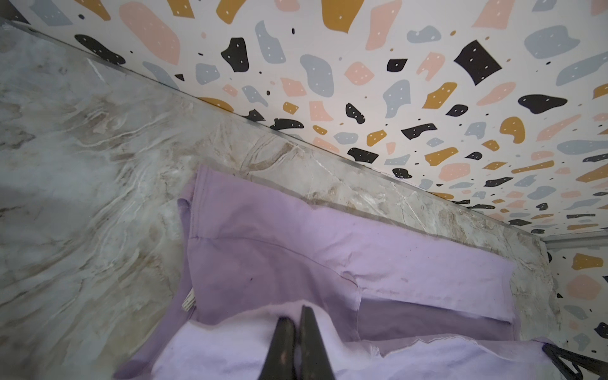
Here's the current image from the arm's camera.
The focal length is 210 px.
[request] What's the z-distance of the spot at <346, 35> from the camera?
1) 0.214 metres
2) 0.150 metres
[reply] 1) 0.214 metres
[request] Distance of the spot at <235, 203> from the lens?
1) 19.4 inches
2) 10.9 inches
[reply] 2) 10.9 inches
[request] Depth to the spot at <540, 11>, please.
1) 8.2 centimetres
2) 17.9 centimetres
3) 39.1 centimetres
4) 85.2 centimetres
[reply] 2) 17.9 centimetres
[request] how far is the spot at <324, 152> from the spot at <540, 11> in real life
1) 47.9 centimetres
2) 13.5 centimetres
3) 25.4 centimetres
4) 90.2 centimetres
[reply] 3) 25.4 centimetres
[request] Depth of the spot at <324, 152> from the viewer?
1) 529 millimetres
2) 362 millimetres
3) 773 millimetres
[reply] 2) 362 millimetres
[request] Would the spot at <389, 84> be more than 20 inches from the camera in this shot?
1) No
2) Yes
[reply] 1) No
